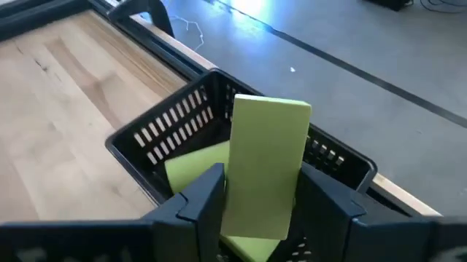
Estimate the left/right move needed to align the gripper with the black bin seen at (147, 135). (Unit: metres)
Left by 0.088m
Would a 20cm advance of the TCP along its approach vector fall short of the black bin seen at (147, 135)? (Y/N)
N
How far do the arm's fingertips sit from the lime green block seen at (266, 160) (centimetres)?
Around 1.6cm
